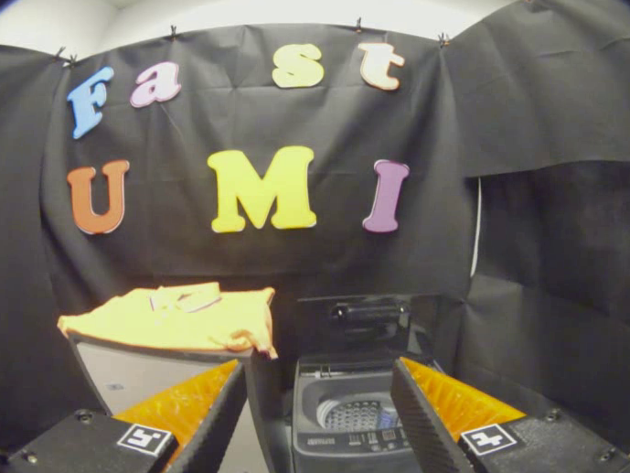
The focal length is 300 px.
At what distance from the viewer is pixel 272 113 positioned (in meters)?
0.93

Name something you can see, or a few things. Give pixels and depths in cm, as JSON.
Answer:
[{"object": "pale box-like stand", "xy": [127, 375], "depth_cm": 37.8}, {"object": "yellow garment", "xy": [177, 321], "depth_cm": 48.2}, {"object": "small grey washing machine", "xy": [351, 449], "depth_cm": 41.0}]

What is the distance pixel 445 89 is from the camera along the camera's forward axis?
3.031 ft

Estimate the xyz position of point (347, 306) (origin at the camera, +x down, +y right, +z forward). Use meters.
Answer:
(0.183, 0.074, 0.649)

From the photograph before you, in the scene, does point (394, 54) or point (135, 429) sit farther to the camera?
point (394, 54)

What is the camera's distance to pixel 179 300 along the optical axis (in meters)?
0.57

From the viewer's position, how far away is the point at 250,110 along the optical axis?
0.92m

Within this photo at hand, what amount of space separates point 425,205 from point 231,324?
2.688 feet

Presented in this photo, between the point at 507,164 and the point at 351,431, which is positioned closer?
the point at 351,431

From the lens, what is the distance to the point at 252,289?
1.01 metres

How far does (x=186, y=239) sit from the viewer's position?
957 millimetres

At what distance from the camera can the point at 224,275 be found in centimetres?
98.8

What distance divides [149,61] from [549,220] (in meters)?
1.56

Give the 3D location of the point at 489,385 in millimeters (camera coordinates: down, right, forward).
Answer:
(598, 618, 774)

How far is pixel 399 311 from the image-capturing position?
654mm

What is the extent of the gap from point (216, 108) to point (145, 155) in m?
0.32

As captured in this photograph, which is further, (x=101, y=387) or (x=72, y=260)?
(x=72, y=260)

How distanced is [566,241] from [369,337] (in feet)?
1.98
